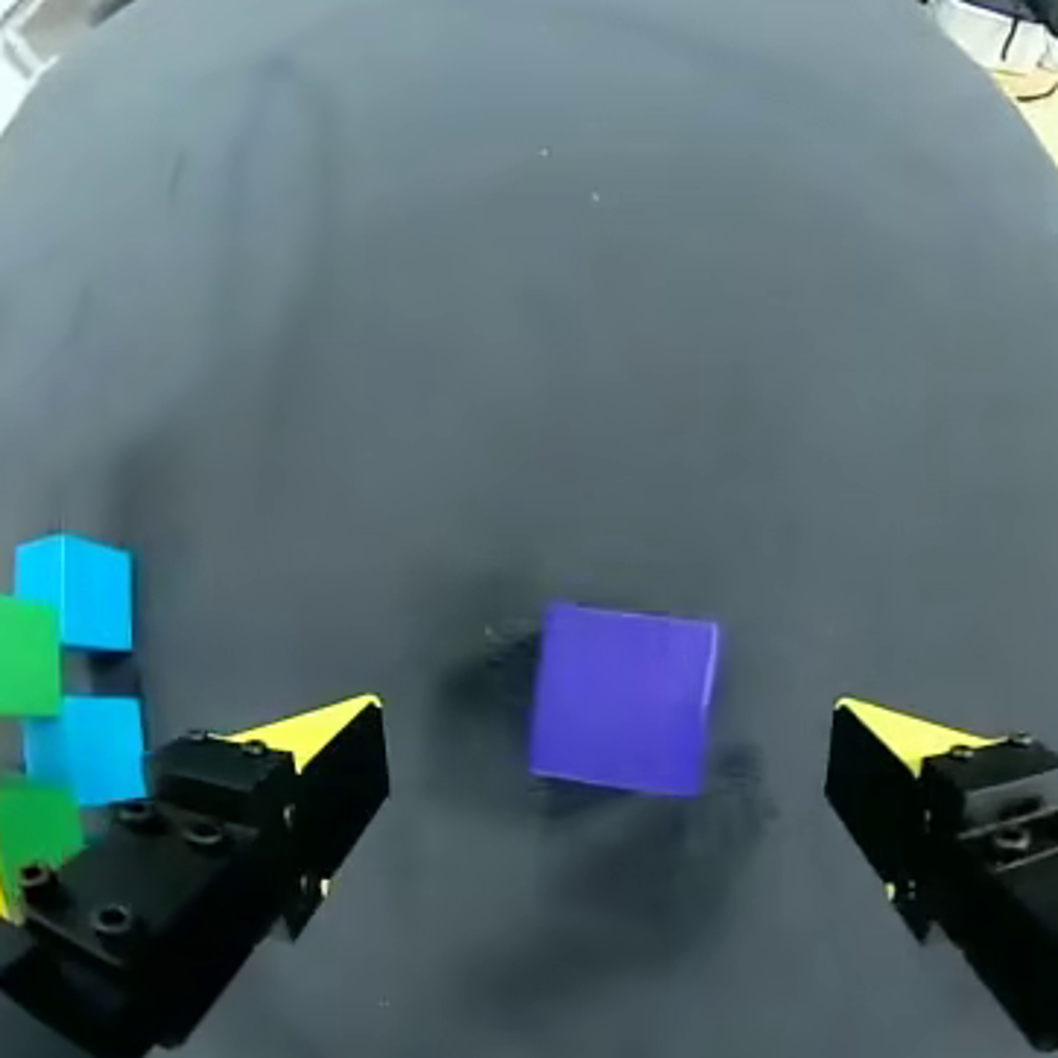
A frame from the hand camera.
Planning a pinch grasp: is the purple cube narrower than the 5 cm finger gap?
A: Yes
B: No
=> A
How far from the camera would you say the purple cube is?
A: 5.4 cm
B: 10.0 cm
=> B
